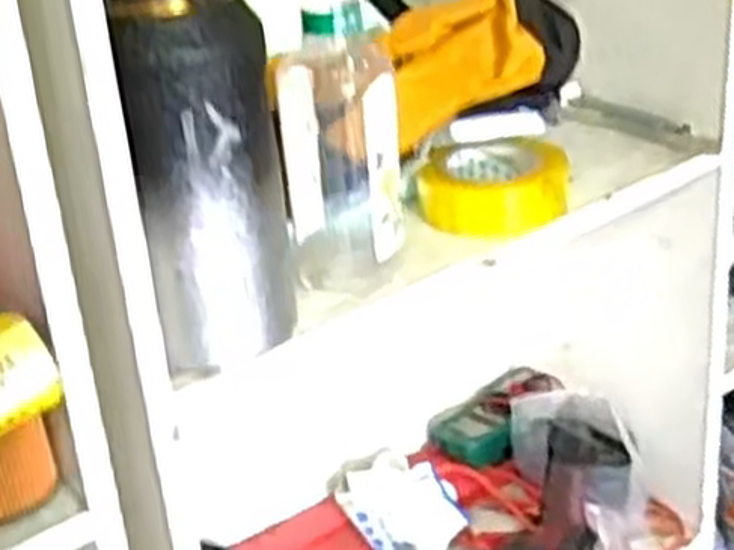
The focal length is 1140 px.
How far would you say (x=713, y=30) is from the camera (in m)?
1.065

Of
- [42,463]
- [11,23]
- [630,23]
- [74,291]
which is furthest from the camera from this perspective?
[630,23]

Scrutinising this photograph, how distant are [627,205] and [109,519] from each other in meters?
0.509

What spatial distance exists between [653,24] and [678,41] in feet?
0.110

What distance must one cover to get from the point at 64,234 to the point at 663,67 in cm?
68.4

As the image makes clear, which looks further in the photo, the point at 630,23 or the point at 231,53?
the point at 630,23

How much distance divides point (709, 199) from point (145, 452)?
0.636 metres

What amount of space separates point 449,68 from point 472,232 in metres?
0.154

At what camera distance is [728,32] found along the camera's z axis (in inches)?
41.66

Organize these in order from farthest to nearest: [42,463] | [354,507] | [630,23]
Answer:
[354,507], [630,23], [42,463]

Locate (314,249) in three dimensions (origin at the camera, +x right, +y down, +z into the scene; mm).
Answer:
(-42, -20, 898)

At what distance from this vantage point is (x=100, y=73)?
66.3 cm

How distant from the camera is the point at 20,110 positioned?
0.621 meters

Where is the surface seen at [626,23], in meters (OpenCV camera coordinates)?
(0.261, -0.254, 1.140)

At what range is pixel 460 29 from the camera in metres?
1.025

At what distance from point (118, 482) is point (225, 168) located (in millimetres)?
224

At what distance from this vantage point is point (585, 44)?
1.181 meters

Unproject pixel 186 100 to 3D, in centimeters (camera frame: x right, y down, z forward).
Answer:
(-11.1, -10.7, 69.1)

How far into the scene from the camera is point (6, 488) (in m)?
0.731

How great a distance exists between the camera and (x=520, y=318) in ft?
4.818

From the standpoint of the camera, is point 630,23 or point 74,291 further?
point 630,23

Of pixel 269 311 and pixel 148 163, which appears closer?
pixel 148 163

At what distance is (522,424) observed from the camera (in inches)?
54.27
